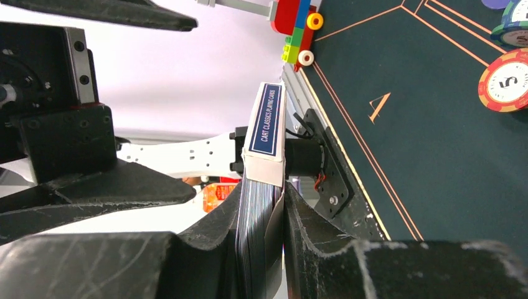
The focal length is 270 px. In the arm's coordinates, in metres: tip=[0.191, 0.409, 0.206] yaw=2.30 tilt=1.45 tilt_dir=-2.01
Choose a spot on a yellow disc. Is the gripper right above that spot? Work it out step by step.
Yellow disc: at (314, 21)
Going straight down, the gripper lands at: (505, 212)
Gap right in the picture ≈ -0.196 m
Gap up in the picture ≈ 0.363 m
Picture right, in the arm's axes = (cos(yaw), sin(yaw)) = (cos(2.30), sin(2.30)) = (-0.666, 0.746)
Picture up, in the arm's axes = (-sin(yaw), cos(yaw)) = (-0.746, -0.666)
Move = gap right · picture right + gap up · picture up = -0.196 · (-0.666, 0.746) + 0.363 · (-0.746, -0.666) = (-0.140, -0.388) m
Target = tip + move = (0.191, 0.409) + (-0.140, -0.388) = (0.051, 0.021) m
Distance to move = √((-0.140)² + (-0.388)²) = 0.412 m
Lined up (within 0.02 m)? 0.412 ≥ 0.02, so no
